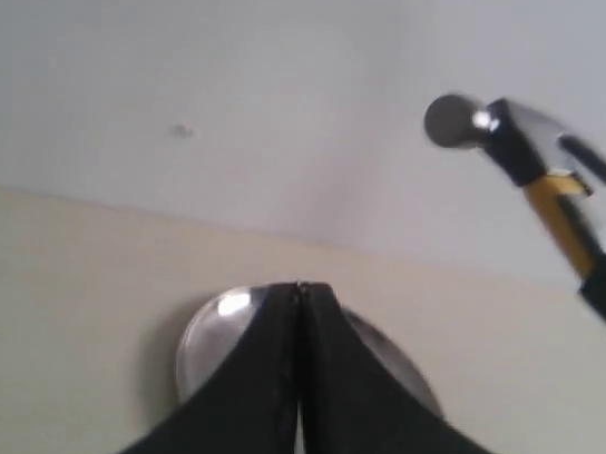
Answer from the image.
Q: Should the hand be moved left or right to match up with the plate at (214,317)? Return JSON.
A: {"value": "left"}
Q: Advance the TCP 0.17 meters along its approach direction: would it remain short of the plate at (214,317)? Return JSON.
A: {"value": true}
